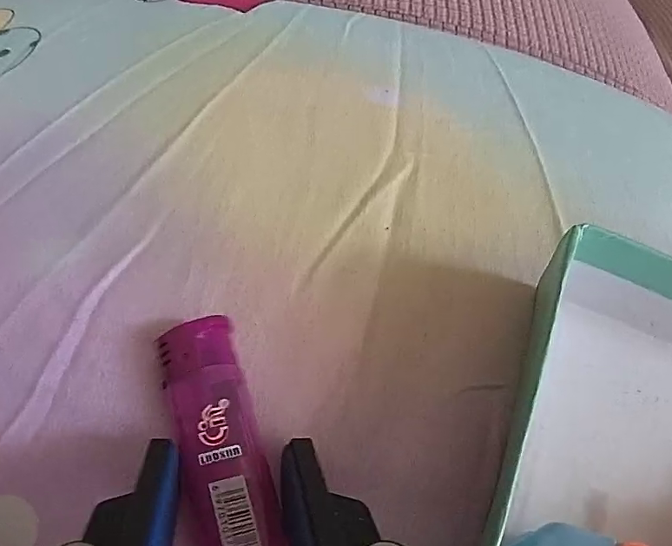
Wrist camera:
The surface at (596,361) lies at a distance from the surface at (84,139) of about 18.5 cm.
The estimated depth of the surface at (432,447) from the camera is 12.7 cm.
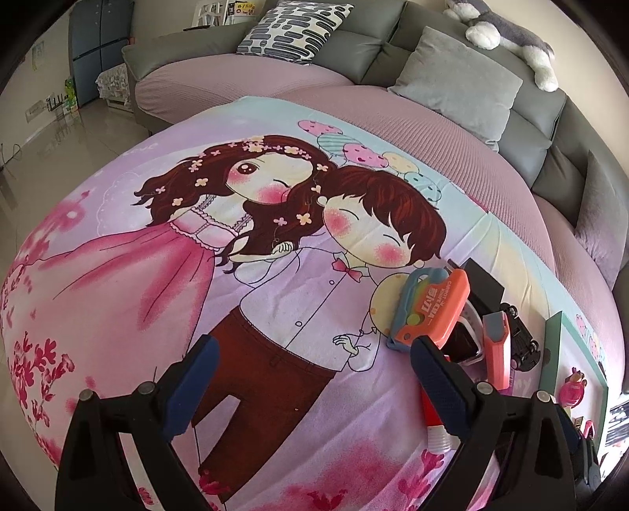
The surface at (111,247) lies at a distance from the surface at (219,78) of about 64.8 cm.
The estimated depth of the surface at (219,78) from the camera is 49.6 cm.
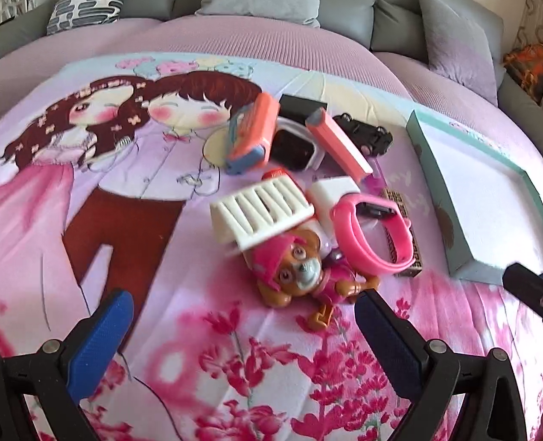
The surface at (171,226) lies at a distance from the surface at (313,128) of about 13.0 cm.
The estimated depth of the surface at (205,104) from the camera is 26.0 cm.
